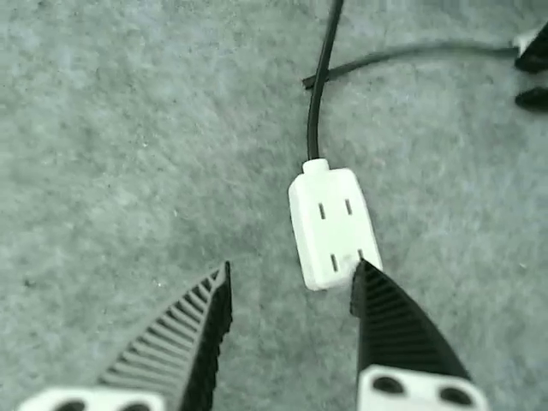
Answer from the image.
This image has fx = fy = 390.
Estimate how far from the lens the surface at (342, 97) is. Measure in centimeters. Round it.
It's 19 centimeters away.

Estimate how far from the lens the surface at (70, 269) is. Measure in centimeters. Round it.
It's 16 centimeters away.

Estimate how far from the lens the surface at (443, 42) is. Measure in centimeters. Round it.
It's 21 centimeters away.

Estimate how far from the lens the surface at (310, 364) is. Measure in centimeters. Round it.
It's 17 centimeters away.

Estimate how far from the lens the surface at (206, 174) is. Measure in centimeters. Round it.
It's 18 centimeters away.

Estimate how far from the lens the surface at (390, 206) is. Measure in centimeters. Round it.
It's 19 centimeters away.

